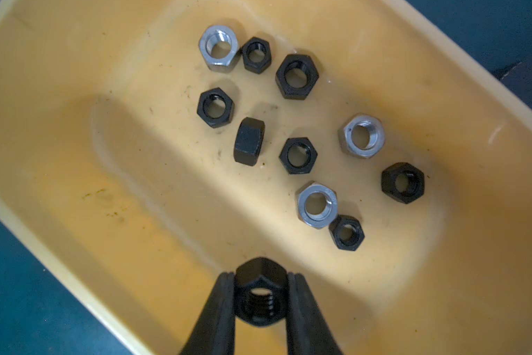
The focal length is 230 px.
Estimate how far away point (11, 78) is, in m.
0.104
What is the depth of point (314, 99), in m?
0.153
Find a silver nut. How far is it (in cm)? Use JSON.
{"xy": [217, 34], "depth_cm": 14.7}
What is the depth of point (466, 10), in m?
0.159
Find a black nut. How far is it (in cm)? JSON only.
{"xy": [261, 277], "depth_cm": 8.4}
